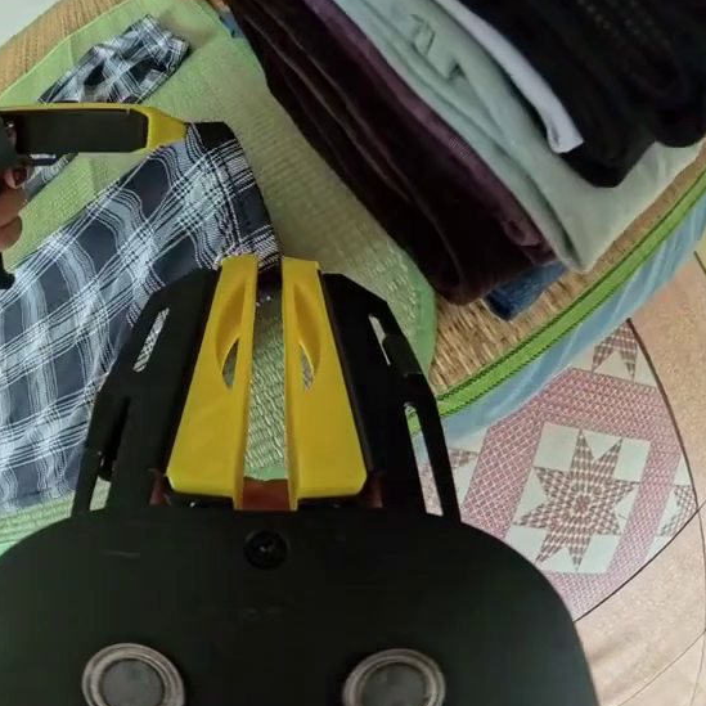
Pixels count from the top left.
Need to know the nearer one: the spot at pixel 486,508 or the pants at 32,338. That would be the pants at 32,338.
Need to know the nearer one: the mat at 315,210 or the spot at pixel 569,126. That would be the spot at pixel 569,126.
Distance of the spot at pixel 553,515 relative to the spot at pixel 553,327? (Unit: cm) It comes to 56.7 centimetres.
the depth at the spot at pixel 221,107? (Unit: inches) 8.4 inches from the camera.
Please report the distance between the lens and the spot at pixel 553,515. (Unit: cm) The camera is 58.2 centimetres from the spot at pixel 553,515.
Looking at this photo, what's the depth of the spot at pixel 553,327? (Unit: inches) Close to 7.1 inches.
